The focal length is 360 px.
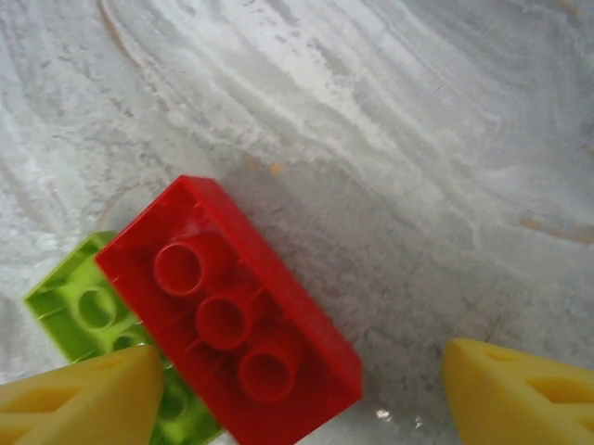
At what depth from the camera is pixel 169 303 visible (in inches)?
3.62

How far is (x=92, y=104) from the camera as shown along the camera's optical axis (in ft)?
0.358

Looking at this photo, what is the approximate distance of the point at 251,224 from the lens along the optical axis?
0.101 meters

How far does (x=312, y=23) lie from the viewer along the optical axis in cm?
9.6

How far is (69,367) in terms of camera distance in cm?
7.7

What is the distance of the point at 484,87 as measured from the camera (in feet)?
0.295

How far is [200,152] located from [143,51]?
0.034 m

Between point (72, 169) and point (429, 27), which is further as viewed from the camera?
point (72, 169)

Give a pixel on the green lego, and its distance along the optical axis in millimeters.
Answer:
(70,311), 107 millimeters

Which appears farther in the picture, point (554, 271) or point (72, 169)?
point (72, 169)

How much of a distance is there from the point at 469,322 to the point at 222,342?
6.4cm

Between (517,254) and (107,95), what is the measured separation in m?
0.123

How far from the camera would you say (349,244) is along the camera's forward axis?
0.099 meters

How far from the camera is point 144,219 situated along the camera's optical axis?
87 millimetres

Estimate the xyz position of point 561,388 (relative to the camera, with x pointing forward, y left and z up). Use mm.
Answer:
(70, -51, -32)

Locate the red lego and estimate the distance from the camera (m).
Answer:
(232, 306), 0.089 m

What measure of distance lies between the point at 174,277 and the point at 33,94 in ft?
0.260

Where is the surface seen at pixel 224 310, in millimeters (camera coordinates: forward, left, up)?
(88, 18, -21)
